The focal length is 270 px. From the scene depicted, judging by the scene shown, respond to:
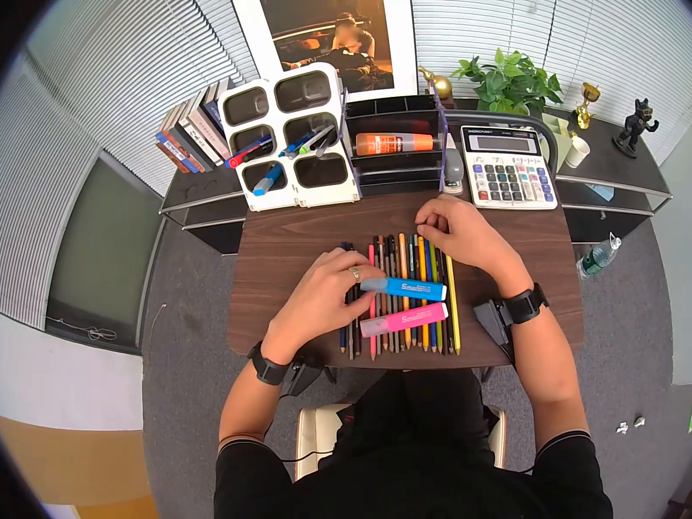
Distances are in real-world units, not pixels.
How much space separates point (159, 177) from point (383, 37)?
1632 millimetres

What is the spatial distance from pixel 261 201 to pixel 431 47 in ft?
2.28

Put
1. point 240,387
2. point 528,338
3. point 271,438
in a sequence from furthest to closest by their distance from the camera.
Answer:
point 271,438 > point 240,387 > point 528,338

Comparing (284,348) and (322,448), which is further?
(322,448)

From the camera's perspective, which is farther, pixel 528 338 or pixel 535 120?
pixel 535 120

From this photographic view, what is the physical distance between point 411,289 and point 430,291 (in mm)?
26

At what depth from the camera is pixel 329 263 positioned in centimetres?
32.8

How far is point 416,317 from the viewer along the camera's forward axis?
0.34m

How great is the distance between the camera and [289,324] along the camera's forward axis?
0.30 meters

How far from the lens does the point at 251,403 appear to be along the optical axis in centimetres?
30.2

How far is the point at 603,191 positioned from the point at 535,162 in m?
0.70

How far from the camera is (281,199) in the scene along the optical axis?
0.45 metres

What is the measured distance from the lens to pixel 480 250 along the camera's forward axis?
0.937 ft

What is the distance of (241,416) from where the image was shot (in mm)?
296

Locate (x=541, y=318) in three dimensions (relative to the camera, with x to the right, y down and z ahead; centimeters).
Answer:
(22.9, 7.0, 24.5)

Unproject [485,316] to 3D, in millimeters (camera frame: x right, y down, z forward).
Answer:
(172, 71, 292)

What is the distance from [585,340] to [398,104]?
1.29 m

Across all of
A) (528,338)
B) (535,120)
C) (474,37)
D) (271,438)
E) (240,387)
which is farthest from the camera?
(271,438)

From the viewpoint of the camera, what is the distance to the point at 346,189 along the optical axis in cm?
41.3

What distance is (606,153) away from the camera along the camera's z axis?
1.835 feet

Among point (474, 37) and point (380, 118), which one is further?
point (474, 37)

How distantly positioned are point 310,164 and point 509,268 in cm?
37.8

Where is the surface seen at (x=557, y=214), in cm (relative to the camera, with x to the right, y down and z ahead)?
(35.6, -7.8, 34.0)
